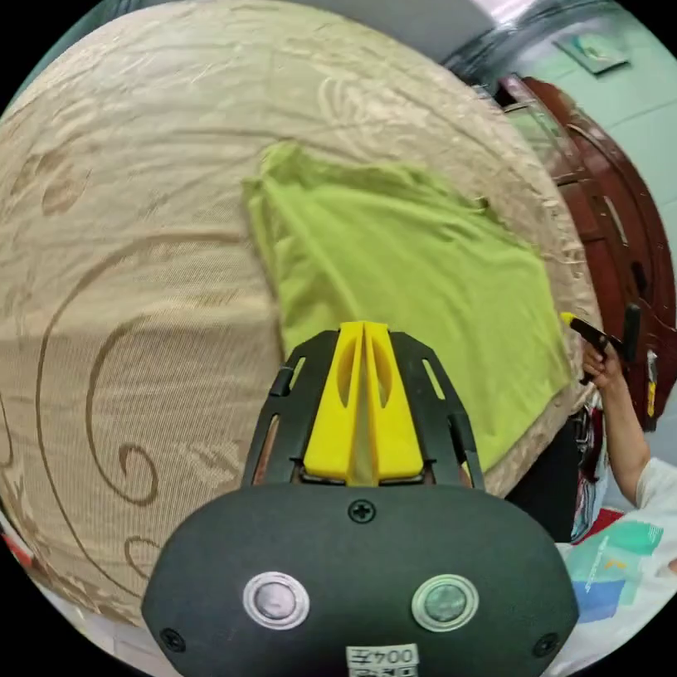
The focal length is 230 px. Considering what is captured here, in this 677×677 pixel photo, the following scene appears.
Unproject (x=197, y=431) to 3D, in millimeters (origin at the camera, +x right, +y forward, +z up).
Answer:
(-116, 164, -75)

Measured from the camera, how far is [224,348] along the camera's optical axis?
184mm

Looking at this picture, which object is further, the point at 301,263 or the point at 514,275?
the point at 514,275

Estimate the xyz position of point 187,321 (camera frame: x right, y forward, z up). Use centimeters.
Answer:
(-12.7, 17.4, 1.3)

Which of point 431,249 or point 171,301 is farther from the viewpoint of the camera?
point 431,249

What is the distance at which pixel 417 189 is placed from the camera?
30.4cm

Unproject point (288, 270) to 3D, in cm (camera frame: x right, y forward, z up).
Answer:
(-4.2, 18.8, 5.6)

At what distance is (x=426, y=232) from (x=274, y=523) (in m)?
0.354

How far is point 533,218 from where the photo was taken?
25.99 inches

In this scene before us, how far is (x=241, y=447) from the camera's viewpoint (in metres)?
0.176

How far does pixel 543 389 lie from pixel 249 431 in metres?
0.595

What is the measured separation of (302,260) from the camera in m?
0.192

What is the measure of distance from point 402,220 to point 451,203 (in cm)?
15.0

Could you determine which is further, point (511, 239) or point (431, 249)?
point (511, 239)

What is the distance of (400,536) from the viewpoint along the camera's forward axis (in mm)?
42

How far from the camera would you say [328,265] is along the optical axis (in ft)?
0.706

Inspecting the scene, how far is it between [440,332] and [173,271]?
0.300 meters

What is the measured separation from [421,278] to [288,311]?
18.5cm

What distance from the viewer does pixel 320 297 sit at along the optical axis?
0.200 m

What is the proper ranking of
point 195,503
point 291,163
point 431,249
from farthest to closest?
point 431,249 → point 291,163 → point 195,503

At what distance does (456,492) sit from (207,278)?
220 millimetres

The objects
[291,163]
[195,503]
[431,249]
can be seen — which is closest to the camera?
[195,503]

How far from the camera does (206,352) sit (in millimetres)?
178
